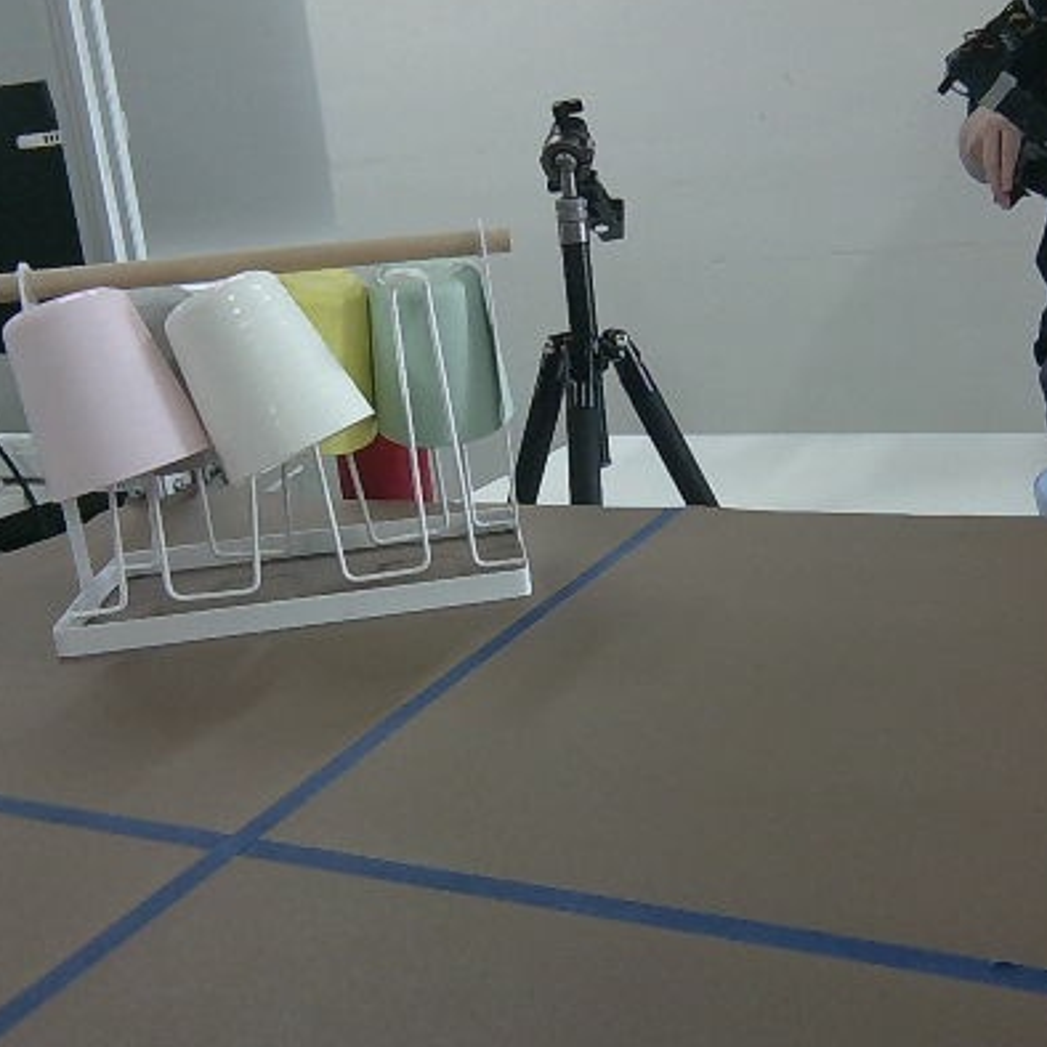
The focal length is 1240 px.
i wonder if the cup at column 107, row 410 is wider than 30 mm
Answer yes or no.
yes
